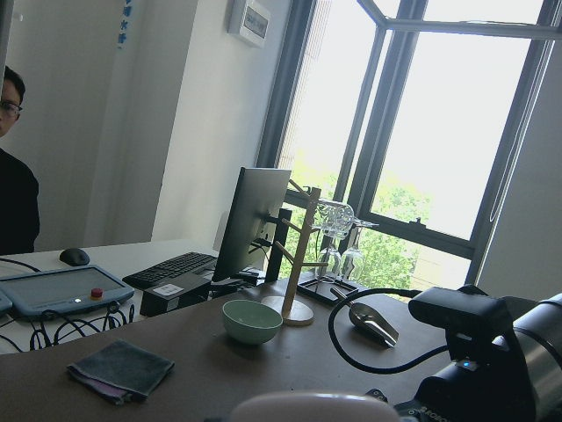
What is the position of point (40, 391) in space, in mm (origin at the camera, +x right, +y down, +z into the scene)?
(-346, 256, 585)

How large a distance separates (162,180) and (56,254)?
1108 millimetres

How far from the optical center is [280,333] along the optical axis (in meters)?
0.950

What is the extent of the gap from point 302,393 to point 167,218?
2.550 meters

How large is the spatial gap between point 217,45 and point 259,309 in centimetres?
203.4

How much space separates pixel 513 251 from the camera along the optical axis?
2078 millimetres

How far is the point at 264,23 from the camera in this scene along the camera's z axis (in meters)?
2.751

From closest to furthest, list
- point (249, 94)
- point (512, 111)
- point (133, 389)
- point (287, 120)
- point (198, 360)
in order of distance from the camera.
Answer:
point (133, 389) → point (198, 360) → point (512, 111) → point (249, 94) → point (287, 120)

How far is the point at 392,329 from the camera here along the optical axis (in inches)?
41.93

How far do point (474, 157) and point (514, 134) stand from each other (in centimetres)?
25.4

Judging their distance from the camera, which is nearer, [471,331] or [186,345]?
[471,331]

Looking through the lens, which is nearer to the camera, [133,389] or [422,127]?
[133,389]

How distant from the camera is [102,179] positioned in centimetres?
254.7

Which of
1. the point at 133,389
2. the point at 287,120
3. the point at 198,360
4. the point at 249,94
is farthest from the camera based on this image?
the point at 287,120

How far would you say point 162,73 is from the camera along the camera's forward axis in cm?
238.2

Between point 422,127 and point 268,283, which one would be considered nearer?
point 268,283

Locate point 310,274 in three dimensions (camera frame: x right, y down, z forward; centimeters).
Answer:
(10.3, 21.8, 145.1)

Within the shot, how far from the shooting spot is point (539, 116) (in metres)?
2.004

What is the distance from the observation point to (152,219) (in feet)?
8.162

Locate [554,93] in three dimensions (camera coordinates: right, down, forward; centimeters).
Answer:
(132.5, -58.1, 197.2)

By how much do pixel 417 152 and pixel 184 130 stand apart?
152.1 cm

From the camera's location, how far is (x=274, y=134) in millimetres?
3266

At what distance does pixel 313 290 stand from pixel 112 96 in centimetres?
186.1
